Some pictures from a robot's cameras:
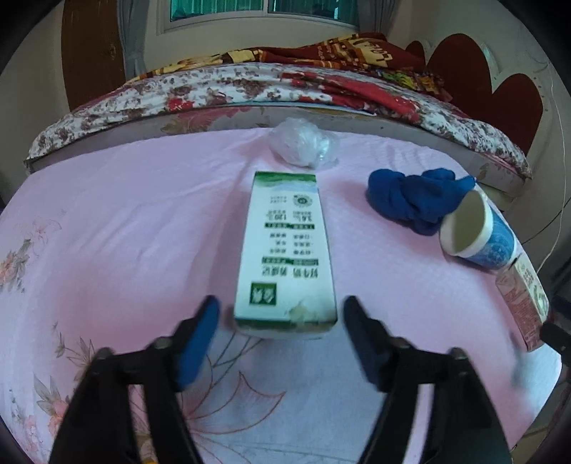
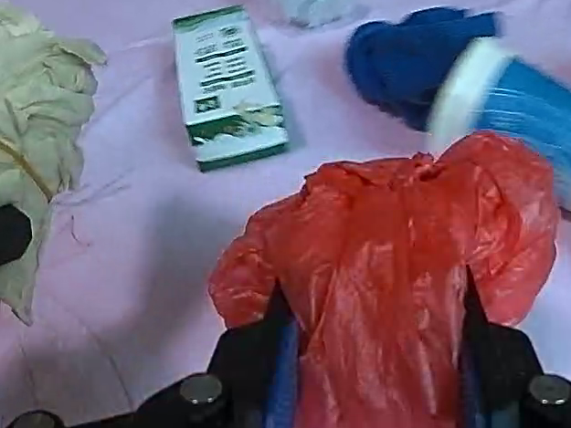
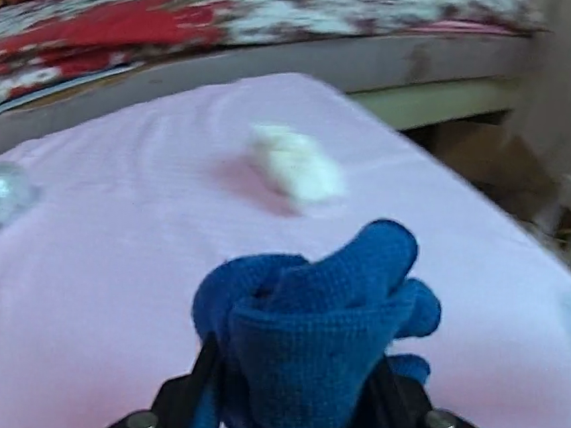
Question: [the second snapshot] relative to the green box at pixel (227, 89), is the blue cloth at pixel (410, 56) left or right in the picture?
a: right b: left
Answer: a

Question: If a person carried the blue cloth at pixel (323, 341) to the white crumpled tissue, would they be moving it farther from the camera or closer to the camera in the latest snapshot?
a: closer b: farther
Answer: b

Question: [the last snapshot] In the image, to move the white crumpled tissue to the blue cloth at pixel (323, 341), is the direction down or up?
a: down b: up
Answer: a

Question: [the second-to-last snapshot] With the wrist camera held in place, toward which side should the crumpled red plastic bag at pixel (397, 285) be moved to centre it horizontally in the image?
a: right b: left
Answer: b

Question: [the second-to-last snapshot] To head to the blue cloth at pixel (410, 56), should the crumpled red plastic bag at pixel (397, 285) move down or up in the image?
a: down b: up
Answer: b

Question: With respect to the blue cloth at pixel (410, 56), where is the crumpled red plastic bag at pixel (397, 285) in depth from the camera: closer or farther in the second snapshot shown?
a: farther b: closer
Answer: b

